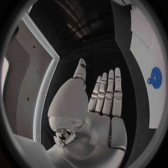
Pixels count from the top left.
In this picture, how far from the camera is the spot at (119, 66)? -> approximately 61.3 cm
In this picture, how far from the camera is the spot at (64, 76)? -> approximately 106.4 cm
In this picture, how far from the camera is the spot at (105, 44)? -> approximately 84.9 cm
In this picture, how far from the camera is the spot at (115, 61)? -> approximately 66.3 cm
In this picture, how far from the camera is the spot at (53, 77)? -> approximately 131.7 cm
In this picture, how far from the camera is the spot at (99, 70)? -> approximately 74.7 cm
